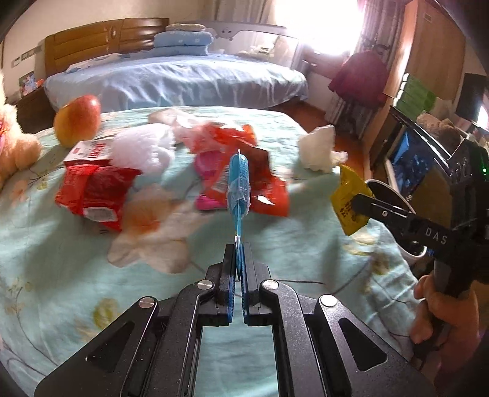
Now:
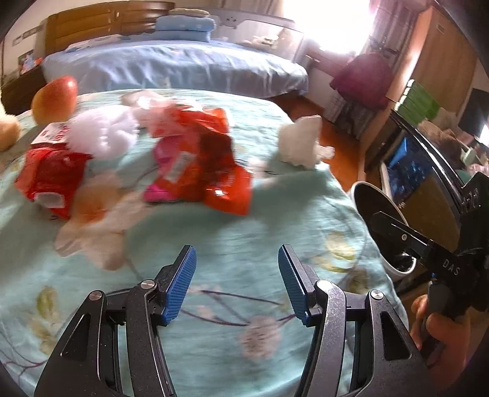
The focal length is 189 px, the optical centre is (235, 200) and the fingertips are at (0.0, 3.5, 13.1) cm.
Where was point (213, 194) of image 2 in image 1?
[257, 201]
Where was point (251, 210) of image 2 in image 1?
[290, 212]
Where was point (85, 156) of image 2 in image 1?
[135, 172]
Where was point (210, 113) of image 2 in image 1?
[240, 129]
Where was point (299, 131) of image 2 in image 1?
[317, 141]
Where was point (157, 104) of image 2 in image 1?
[197, 123]
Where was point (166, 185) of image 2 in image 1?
[216, 195]
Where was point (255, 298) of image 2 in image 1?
[304, 281]
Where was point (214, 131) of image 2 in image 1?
[252, 146]
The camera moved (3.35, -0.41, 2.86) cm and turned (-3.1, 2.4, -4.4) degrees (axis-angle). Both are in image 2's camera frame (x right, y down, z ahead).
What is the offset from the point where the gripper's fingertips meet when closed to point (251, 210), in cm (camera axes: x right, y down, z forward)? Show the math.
Match in image 1: (290, 212)
Lens distortion: small
Without the rotation = (290, 212) rotated by (3.1, -2.4, 4.4) degrees = (281, 206)
Shift in x = 281 - 251 = 30 px
Pixels from centre = 281 - 235 = 46 px
Depth = (focal length · move right - pixels from centre · move ahead) / shift = (189 · 3.35 - 46 · 2.86) / 30 = (633.15 - 131.56) / 30 = 501.59 / 30 = 16.7 cm
Right of the camera = (x - centre x) · depth / focal length = (251 - 235) · 16.7 / 189 = 1.4 cm
Down from the camera = (y - centre y) · depth / focal length = (210 - 200) · 16.7 / 189 = 0.9 cm
From the fingertips = (right, down, depth) - fingertips = (1.4, 0.9, 16.7) - (0.0, 3.5, 13.1) = (1.4, -2.6, 3.6) cm
Would the fingertips close on that exact spot? no
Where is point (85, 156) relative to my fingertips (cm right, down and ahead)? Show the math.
Match in image 1: (135, 172)
Lens distortion: too large to triangulate
Depth ≈ 12.3 cm
Right of the camera ≈ -13.1 cm
Down from the camera ≈ -3.8 cm
From the fingertips = (right, down, depth) - fingertips = (-13.1, -3.8, 12.3) - (0.0, 3.5, 13.1) = (-13.1, -7.3, -0.8) cm
Would the fingertips close on that exact spot? no
